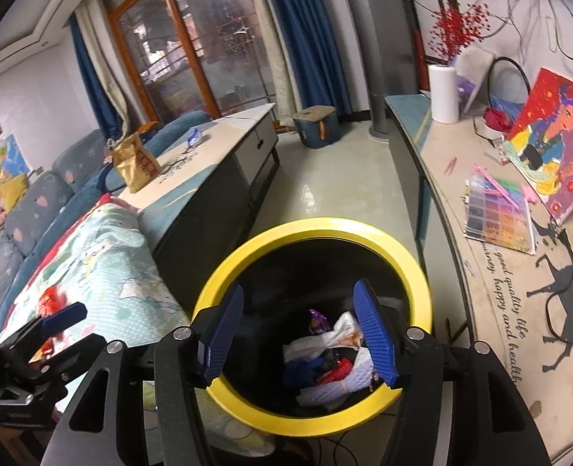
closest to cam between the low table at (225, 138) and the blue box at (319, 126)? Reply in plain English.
In the depth comparison of the low table at (225, 138) and the blue box at (319, 126), the closer one is the low table.
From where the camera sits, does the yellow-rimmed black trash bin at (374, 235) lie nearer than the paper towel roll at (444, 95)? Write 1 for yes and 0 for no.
1
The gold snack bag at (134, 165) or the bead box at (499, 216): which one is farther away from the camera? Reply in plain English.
Comparing how far the gold snack bag at (134, 165) and the bead box at (499, 216) are from the camera, the farther is the gold snack bag.
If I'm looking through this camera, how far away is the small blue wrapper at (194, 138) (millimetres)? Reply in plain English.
The small blue wrapper at (194, 138) lies at roughly 1126 millimetres from the camera.
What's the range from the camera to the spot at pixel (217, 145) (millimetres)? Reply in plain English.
The estimated depth of the spot at pixel (217, 145) from the camera is 1037 millimetres.
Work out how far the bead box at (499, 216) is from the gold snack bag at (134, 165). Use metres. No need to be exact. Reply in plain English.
The 3D distance between the bead box at (499, 216) and the gold snack bag at (134, 165) comes to 1.26 metres.
